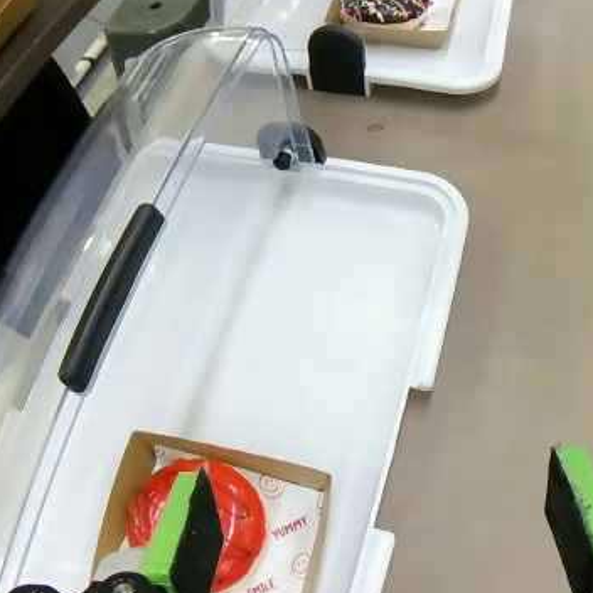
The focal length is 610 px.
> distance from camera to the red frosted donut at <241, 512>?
359 millimeters.
